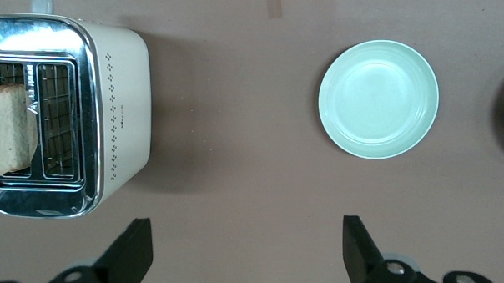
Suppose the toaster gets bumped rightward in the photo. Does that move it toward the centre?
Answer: yes
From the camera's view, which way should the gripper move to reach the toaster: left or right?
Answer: left
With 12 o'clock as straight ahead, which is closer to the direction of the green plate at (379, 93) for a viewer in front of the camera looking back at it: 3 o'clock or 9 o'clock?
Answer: 9 o'clock
